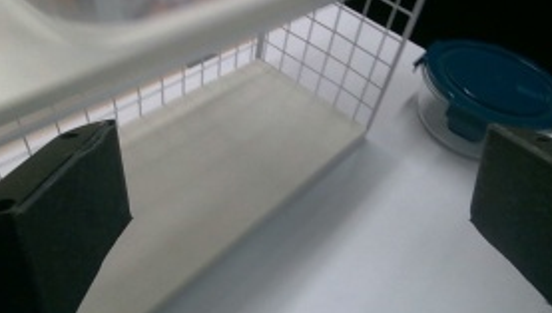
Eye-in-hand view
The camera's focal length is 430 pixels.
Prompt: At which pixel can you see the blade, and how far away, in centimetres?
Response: I can't tell, because I don't see any blade.

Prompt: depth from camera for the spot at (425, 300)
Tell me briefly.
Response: It's about 33.2 centimeters away.

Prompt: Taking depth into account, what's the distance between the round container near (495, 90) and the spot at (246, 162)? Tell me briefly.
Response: Roughly 25.8 centimeters in a straight line.

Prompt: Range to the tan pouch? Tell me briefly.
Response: I don't see any tan pouch in this image.

